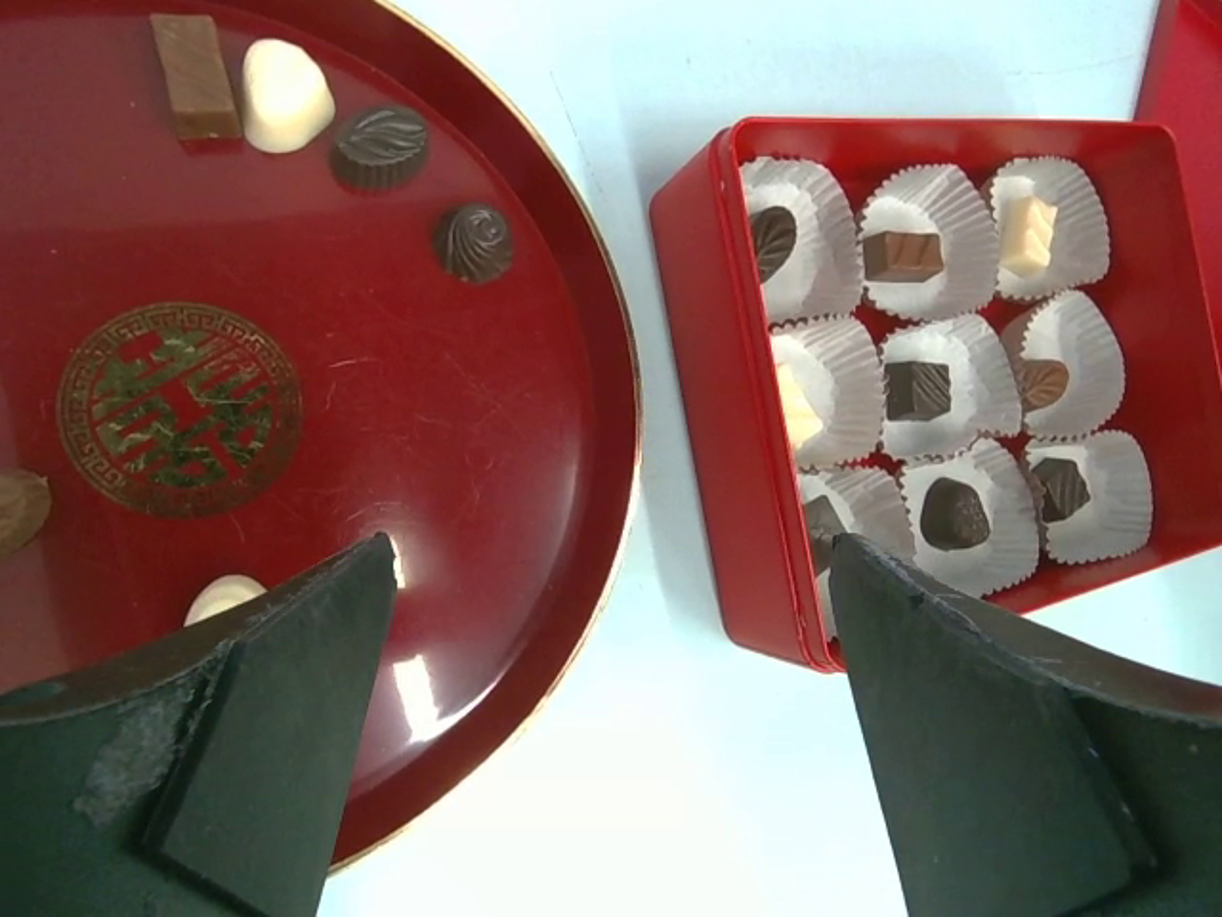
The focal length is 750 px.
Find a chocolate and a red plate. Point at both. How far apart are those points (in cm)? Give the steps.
Chocolate: at (472, 243), depth ≈ 26.3 cm
Red plate: at (337, 392), depth ≈ 25.7 cm
Gap across the image ≈ 7.0 cm
Depth gap = 26.3 − 25.7 = 0.6 cm
Total distance = √(gap across the image² + depth gap²) = √(7.0² + 0.6²) = 7.0 cm
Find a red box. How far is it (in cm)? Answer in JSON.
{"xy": [1152, 300], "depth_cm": 36.5}
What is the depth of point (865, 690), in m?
0.127
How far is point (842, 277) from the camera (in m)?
0.323
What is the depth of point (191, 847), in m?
0.080
